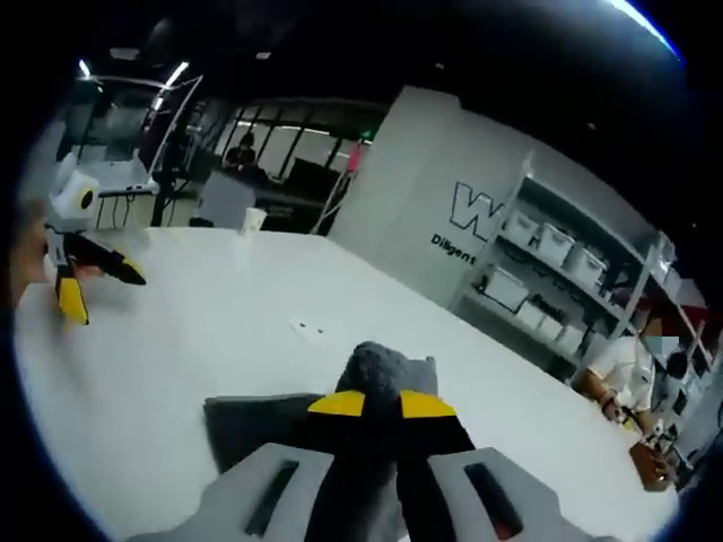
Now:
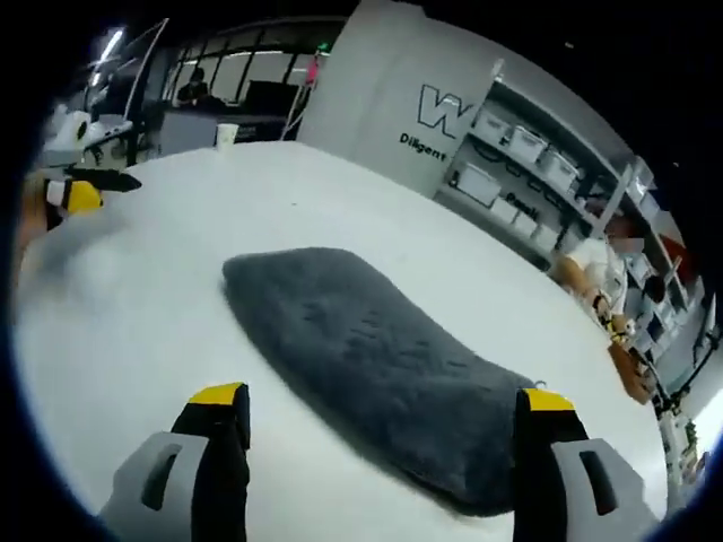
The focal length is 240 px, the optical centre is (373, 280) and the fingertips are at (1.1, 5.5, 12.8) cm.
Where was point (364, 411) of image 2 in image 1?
out of view
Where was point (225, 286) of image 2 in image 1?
[205, 420]
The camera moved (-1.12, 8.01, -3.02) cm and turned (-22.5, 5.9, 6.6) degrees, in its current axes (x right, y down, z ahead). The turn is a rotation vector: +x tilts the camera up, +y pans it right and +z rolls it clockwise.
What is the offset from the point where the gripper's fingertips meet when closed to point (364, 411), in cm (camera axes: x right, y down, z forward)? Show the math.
Match in image 1: out of view, so can't triangulate
Depth by eye: about 16.4 cm
Right of the camera: about -0.7 cm
Down from the camera: about 10.0 cm
Offset = (right, down, depth) - fingertips = (-0.7, 10.0, 16.4) - (1.1, 5.5, 12.8) = (-1.8, 4.5, 3.6) cm
Is that point where the fingertips would close? no
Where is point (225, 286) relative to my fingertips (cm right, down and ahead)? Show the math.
Match in image 1: (205, 420)
Lens distortion: too large to triangulate
Depth by eye: about 22.5 cm
Right of the camera: about -16.2 cm
Down from the camera: about 0.6 cm
Offset = (right, down, depth) - fingertips = (-16.2, 0.6, 22.5) - (1.1, 5.5, 12.8) = (-17.3, -4.9, 9.7) cm
Is that point where the fingertips would close? no
